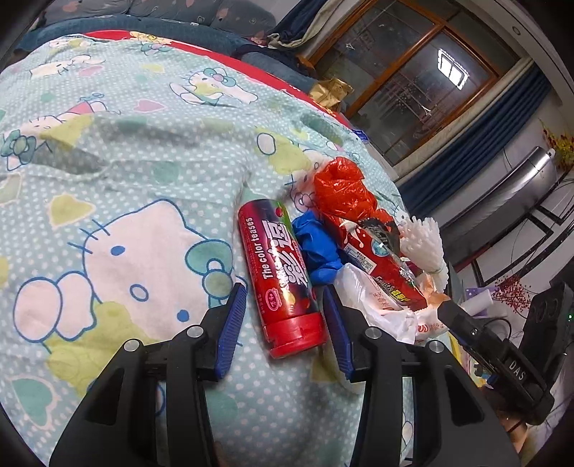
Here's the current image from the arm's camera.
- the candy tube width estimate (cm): 3.0
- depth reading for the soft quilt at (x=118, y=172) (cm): 10.4
